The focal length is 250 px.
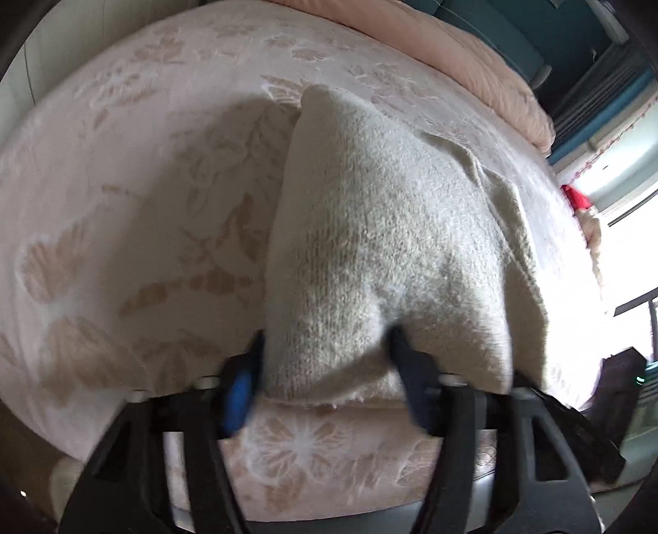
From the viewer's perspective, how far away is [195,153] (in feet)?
0.543

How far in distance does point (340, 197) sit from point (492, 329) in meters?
0.118

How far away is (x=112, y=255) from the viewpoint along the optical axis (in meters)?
0.115

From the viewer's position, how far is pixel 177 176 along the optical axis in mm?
153

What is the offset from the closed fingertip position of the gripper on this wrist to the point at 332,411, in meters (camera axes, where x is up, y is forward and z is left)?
(-0.052, 0.006, -0.003)

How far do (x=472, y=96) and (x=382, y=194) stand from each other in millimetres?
1032

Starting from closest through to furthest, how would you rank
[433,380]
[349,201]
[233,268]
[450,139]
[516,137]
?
[433,380], [349,201], [233,268], [450,139], [516,137]

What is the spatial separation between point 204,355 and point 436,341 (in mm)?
124

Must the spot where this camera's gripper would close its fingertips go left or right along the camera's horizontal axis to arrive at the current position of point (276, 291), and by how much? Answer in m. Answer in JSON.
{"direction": "left", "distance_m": 0.023}

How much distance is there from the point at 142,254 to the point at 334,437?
0.532ft

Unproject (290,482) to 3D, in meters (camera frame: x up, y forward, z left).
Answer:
(-0.130, 0.111, 0.022)

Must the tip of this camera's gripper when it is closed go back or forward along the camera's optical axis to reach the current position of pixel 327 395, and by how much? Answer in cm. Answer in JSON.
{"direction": "back", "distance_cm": 3.3}

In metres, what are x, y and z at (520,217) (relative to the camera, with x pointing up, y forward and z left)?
(0.046, 0.182, -0.178)

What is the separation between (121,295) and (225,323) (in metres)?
0.067

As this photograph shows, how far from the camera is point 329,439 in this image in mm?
129

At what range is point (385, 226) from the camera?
0.117 meters

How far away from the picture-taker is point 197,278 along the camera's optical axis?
0.443 feet

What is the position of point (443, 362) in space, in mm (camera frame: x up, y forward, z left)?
(-51, 120, -62)

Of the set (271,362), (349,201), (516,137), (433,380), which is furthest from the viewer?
(516,137)

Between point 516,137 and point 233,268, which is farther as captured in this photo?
point 516,137

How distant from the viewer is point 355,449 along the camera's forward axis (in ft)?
0.431

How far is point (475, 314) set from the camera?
0.124m

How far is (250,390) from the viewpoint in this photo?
0.087 m

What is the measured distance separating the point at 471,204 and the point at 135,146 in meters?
0.275

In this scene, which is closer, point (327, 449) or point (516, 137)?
point (327, 449)

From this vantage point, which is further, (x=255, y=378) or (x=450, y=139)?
(x=450, y=139)

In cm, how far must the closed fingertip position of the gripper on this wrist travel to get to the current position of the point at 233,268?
6.8
